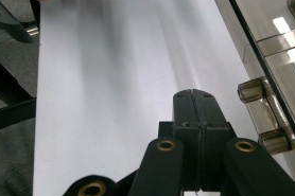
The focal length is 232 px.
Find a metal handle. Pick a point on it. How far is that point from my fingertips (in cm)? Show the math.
Where the fingertips would meet: pixel (186, 104), depth ≈ 11.2 cm
Metal handle: pixel (261, 115), depth ≈ 10.2 cm
Ahead = object depth − fingertip depth = 10.2 − 11.2 = -1.0 cm
Right of the fingertips ≈ 3.2 cm
Down from the fingertips ≈ 0.4 cm
Total distance = √(ahead² + right² + down²) = √((-1.0)² + 3.2² + 0.4²) = 3.4 cm
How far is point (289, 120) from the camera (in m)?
0.090
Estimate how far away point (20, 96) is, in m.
0.479
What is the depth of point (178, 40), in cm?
22.8
